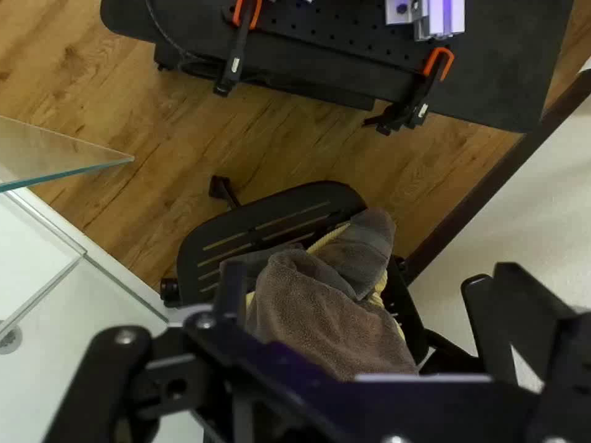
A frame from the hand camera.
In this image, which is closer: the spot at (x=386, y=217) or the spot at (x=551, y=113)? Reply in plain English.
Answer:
Between the spot at (x=386, y=217) and the spot at (x=551, y=113), the one that comes first in depth is the spot at (x=386, y=217).
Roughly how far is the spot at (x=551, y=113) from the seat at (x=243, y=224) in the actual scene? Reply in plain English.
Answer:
As the crow flies, the spot at (x=551, y=113) to the seat at (x=243, y=224) is 112.6 centimeters.
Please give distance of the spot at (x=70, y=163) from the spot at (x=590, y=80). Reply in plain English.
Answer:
The spot at (x=70, y=163) and the spot at (x=590, y=80) sit about 146.4 centimeters from each other.
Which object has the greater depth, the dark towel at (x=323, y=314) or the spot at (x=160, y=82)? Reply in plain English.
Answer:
In terms of distance to the camera, between the dark towel at (x=323, y=314) and the spot at (x=160, y=82) the larger belongs to the spot at (x=160, y=82).
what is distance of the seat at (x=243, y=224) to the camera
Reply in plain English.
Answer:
The distance between the lens and the seat at (x=243, y=224) is 87.5 centimeters.
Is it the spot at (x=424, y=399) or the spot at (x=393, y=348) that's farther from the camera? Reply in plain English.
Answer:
Between the spot at (x=424, y=399) and the spot at (x=393, y=348), the one lying at greater depth is the spot at (x=393, y=348).
